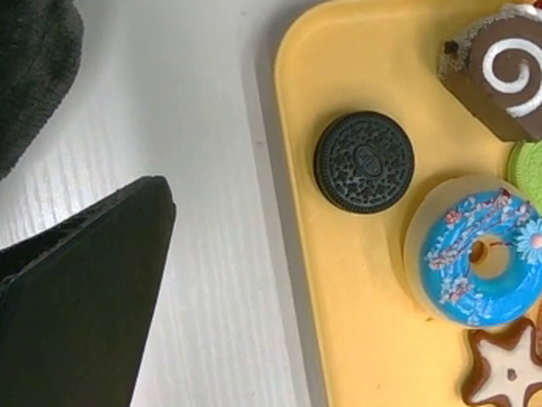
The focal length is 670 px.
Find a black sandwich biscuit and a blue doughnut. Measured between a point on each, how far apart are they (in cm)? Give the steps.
Black sandwich biscuit: pixel (364, 162), depth ≈ 30.1 cm
Blue doughnut: pixel (479, 255), depth ≈ 31.3 cm
Gap in the image plane ≈ 7.0 cm
Depth gap = 31.3 - 30.1 = 1.2 cm
Total distance = √(gap in the image plane² + depth gap²) = √(7.0² + 1.2²) = 7.1 cm
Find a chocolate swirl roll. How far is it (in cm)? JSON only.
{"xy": [507, 72], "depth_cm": 30.0}
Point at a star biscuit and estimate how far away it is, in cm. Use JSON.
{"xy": [508, 370], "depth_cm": 31.9}
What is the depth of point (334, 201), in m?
0.30
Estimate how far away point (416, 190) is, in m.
0.32
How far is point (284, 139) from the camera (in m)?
0.29
